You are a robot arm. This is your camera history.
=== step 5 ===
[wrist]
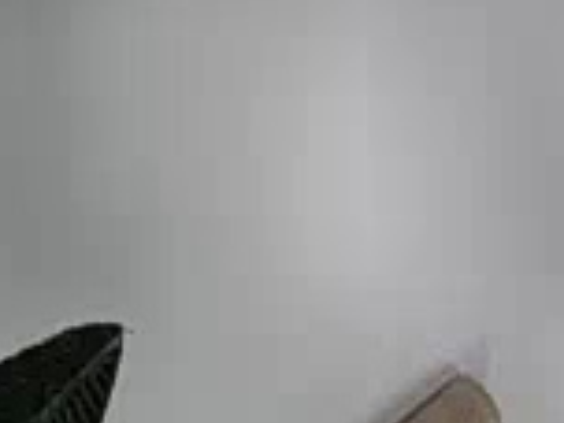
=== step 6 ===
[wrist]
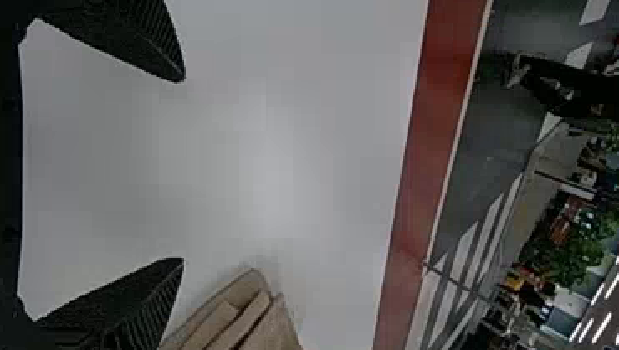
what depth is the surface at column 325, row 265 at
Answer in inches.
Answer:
Around 19.8 inches
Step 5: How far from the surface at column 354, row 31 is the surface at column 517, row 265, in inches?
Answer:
Around 8.0 inches
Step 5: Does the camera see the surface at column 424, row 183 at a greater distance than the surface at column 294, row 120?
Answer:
Yes
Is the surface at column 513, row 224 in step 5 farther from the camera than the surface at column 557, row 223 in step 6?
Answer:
No
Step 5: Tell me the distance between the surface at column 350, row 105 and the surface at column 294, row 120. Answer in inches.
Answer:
Around 1.0 inches
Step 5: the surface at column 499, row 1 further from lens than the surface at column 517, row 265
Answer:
No
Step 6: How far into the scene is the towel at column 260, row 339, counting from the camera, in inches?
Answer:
Around 16.1 inches
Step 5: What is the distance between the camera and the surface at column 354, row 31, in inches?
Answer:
Around 11.9 inches
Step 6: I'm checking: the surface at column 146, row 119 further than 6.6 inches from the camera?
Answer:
Yes
